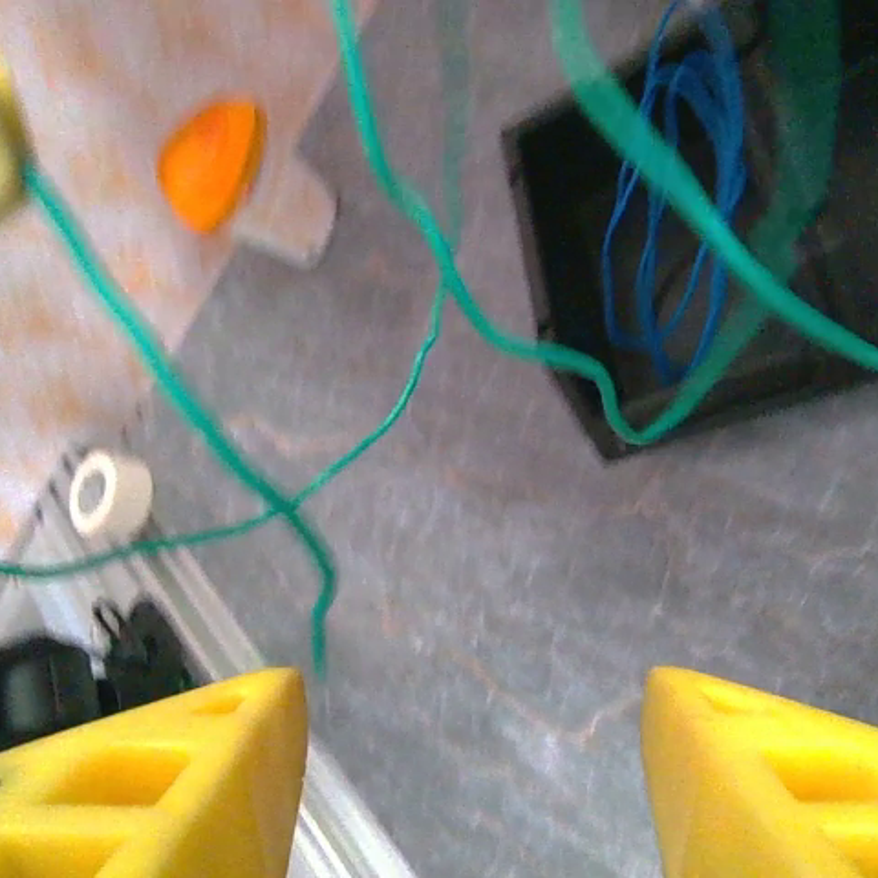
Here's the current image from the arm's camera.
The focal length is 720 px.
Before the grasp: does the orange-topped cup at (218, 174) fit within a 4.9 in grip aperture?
Yes.
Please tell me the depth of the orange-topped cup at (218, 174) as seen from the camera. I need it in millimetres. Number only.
473
